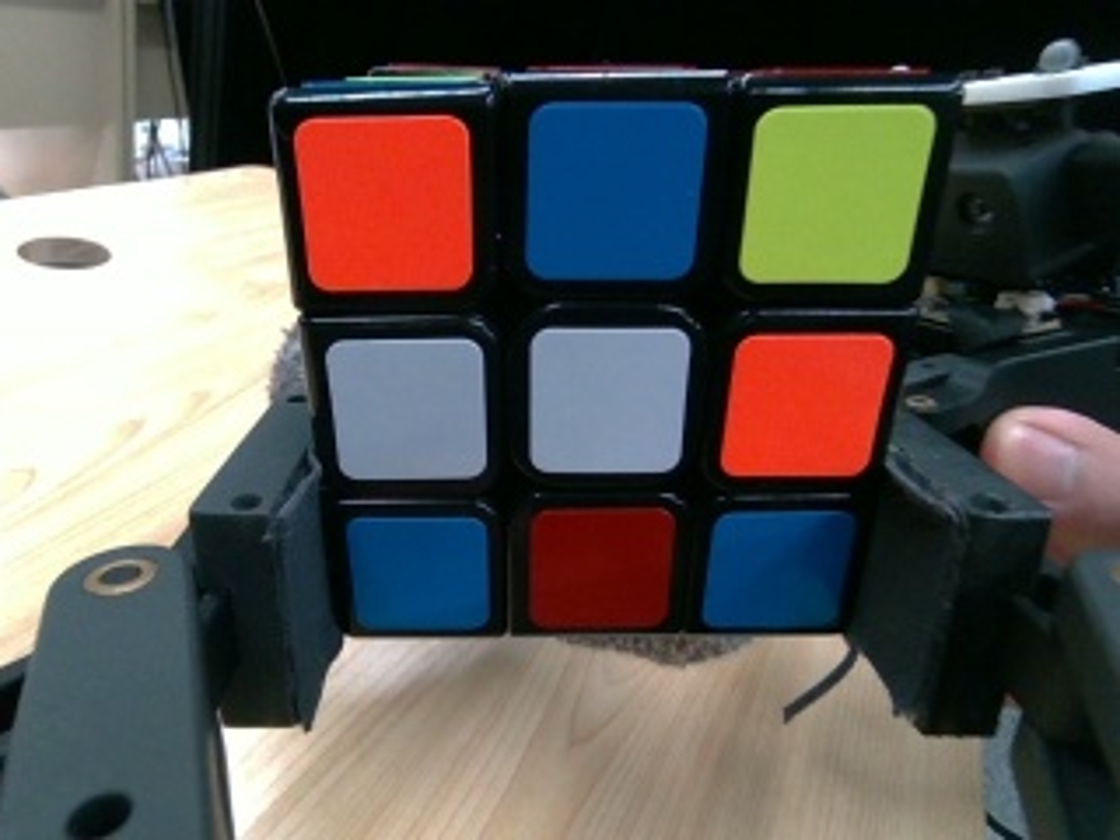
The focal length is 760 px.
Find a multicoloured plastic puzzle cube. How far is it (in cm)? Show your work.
Location: (607, 358)
Edge pixels: (306, 350), (901, 350)
Apparent span = 901 − 306 = 595 px
Real span ≈ 6.1 cm
Depth = focal length × real span / apparent span = 760 × 6.1 / 595 = 7.8 cm
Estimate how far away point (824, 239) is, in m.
0.072
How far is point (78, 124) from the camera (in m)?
1.652
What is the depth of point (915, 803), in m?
0.253
